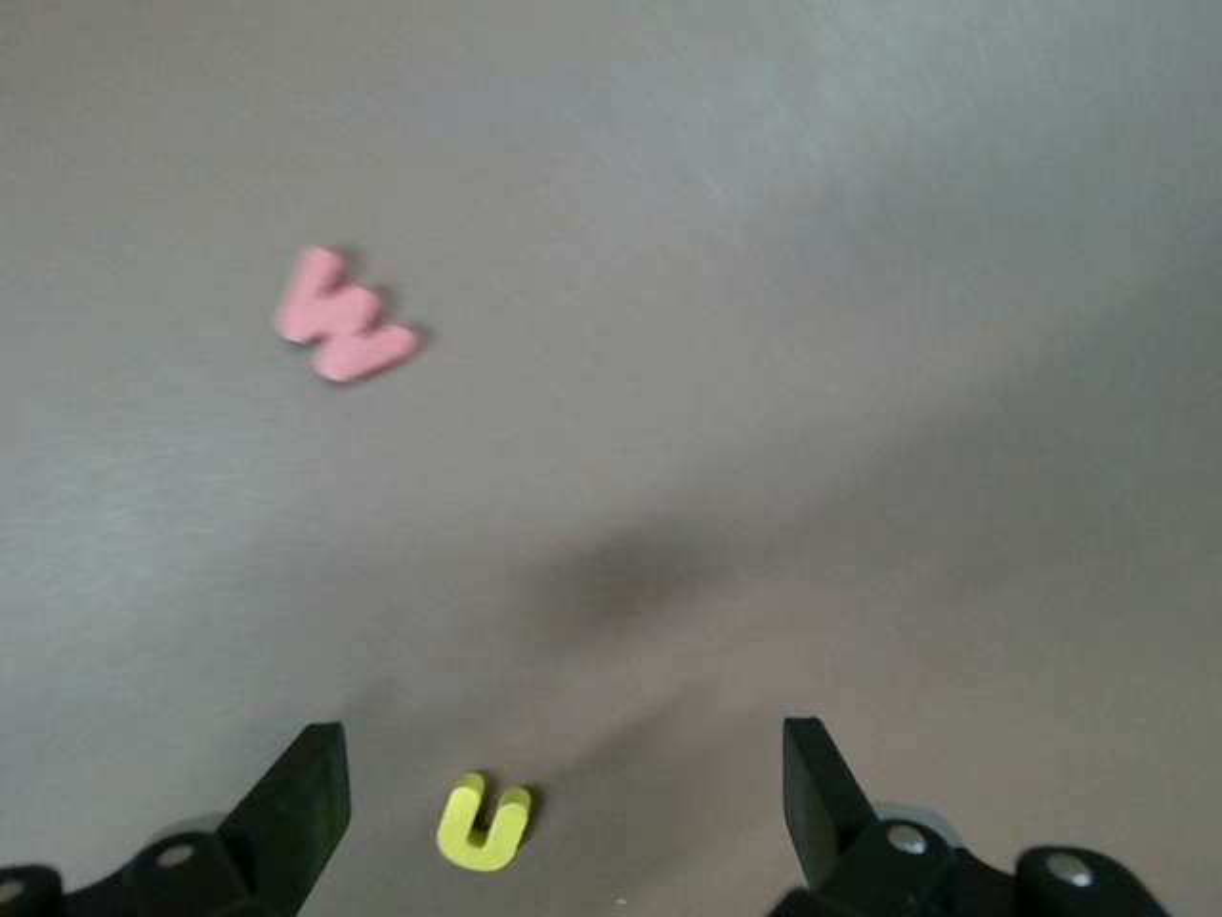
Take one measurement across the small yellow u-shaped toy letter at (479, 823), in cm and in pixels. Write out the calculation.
Real size ~ 2.4 cm
Endpoints: (443, 812), (521, 837)
Apparent size = sqrt((521 - 443)**2 + (837 - 812)**2) = 82 px
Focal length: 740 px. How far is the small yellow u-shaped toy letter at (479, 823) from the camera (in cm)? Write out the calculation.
Distance from the camera = focal length * real size / apparent size = 740 * 2.4 / 82 = 21.7 cm
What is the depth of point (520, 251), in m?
0.20
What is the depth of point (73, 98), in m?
0.19
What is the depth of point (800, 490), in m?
0.21
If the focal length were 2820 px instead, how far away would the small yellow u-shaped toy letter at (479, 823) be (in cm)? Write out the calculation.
Distance from the camera = focal length * real size / apparent size = 2820 * 2.4 / 82 = 82.5 cm
